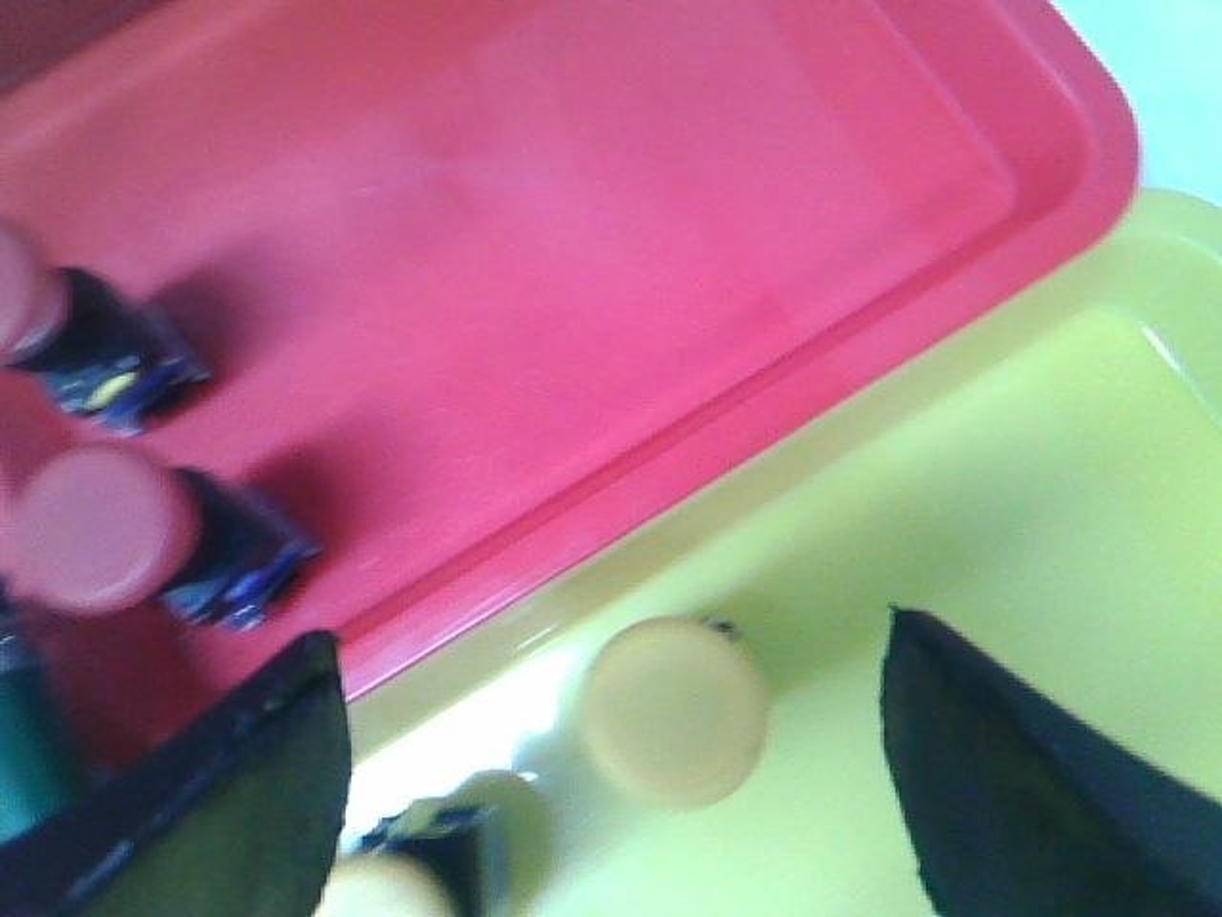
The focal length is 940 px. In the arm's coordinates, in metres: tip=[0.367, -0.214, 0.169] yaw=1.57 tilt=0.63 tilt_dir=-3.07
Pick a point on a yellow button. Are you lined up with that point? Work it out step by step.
Yellow button: at (676, 692)
Going straight down, the gripper lands at: (648, 695)
Error right in the image: about 0.006 m
Error up in the image: about 0.000 m
Image right, in the arm's axes = (cos(yaw), sin(yaw)) = (cos(1.57), sin(1.57)) = (0.001, 1.000)
Image up, in the arm's axes = (-sin(yaw), cos(yaw)) = (-1.000, 0.001)
Move = error right * image right + error up * image up = 0.006 * (0.001, 1.000) + 0.000 * (-1.000, 0.001) = (0.000, 0.006) m
Target = tip + move = (0.367, -0.214) + (0.000, 0.006) = (0.367, -0.208) m
Distance to move = sqrt(0.000^2 + 0.006^2) = 0.006 m
Lined up (within 0.02 m)? 0.006 < 0.02, so yes
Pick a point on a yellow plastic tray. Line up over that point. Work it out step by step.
Yellow plastic tray: at (1020, 488)
Going straight down, the gripper lands at: (648, 695)
Error right in the image: about 0.102 m
Error up in the image: about 0.053 m
Image right, in the arm's axes = (cos(yaw), sin(yaw)) = (cos(1.57), sin(1.57)) = (0.001, 1.000)
Image up, in the arm's axes = (-sin(yaw), cos(yaw)) = (-1.000, 0.001)
Move = error right * image right + error up * image up = 0.102 * (0.001, 1.000) + 0.053 * (-1.000, 0.001) = (-0.053, 0.102) m
Target = tip + move = (0.367, -0.214) + (-0.053, 0.102) = (0.314, -0.112) m
Distance to move = sqrt((-0.053)^2 + 0.102^2) = 0.115 m
Already lined up (within 0.02 m)? 0.115 >= 0.02, so no
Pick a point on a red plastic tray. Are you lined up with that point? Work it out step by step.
Red plastic tray: at (510, 266)
Going straight down, the gripper lands at: (648, 695)
Error right in the image: about -0.040 m
Error up in the image: about 0.127 m
Image right, in the arm's axes = (cos(yaw), sin(yaw)) = (cos(1.57), sin(1.57)) = (0.001, 1.000)
Image up, in the arm's axes = (-sin(yaw), cos(yaw)) = (-1.000, 0.001)
Move = error right * image right + error up * image up = -0.040 * (0.001, 1.000) + 0.127 * (-1.000, 0.001) = (-0.127, -0.040) m
Target = tip + move = (0.367, -0.214) + (-0.127, -0.040) = (0.240, -0.254) m
Distance to move = sqrt((-0.127)^2 + (-0.040)^2) = 0.133 m
Lined up (within 0.02 m)? 0.133 >= 0.02, so no
